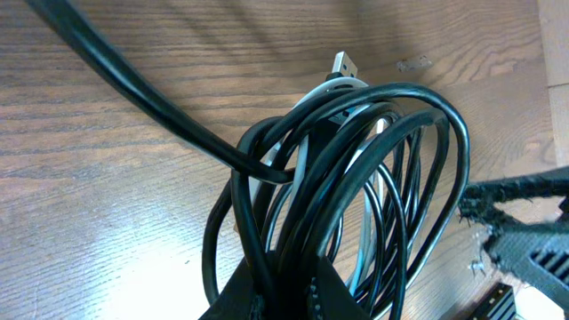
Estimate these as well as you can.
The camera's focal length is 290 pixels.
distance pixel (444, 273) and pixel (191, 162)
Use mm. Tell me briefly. The straight-line distance between pixel (444, 273) and pixel (191, 162) is 429 mm.
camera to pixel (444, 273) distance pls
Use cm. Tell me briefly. Seen from the camera, pixel (444, 273) lies at a depth of 45.6 cm.
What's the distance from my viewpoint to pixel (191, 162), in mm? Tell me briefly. Measured from the camera, pixel (191, 162) is 254 mm away.
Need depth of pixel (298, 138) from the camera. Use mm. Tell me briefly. Pixel (298, 138) appears at a camera distance of 93 mm.
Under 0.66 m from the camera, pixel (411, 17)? yes
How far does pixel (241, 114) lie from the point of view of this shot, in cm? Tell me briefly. The z-distance from the camera to pixel (241, 114) is 27.9 cm.
